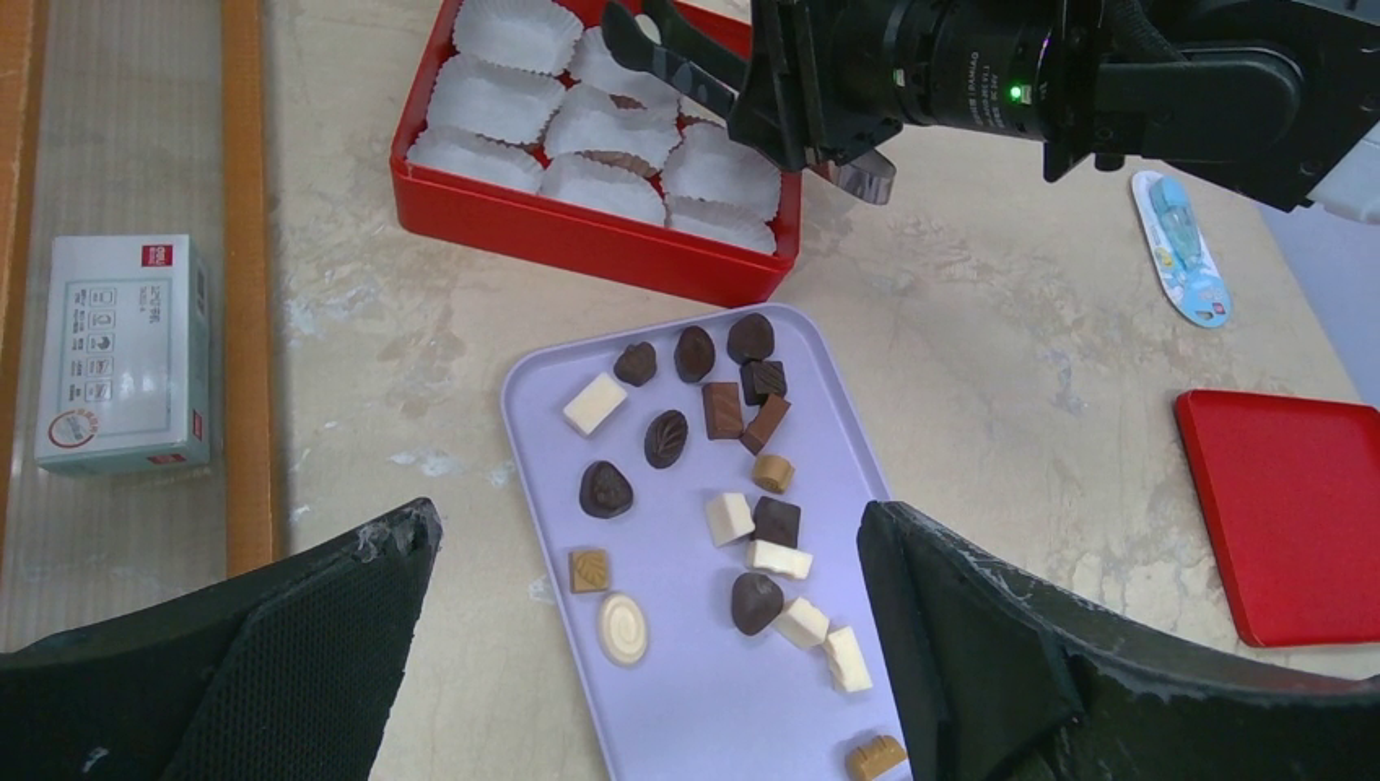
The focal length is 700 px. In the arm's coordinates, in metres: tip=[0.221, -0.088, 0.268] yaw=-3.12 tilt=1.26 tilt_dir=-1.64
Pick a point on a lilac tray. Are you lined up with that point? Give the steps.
Lilac tray: pixel (684, 716)
Spot straight below the gripper: (553, 631)
Gap right in the picture: about 0.073 m
Gap up in the picture: about -0.043 m
Picture right, in the arm's axes = (cos(yaw), sin(yaw)) = (cos(-3.12), sin(-3.12)) = (-1.000, -0.022)
Picture up, in the arm's axes = (-sin(yaw), cos(yaw)) = (0.022, -1.000)
Move = gap right * picture right + gap up * picture up = 0.073 * (-1.000, -0.022) + (-0.043) * (0.022, -1.000) = (-0.074, 0.041) m
Goal = tip + move = (0.221, -0.088) + (-0.074, 0.041) = (0.147, -0.047) m
Length of the move = sqrt((-0.074)^2 + 0.041^2) = 0.085 m
Lined up (within 0.02 m)? 0.085 >= 0.02, so no
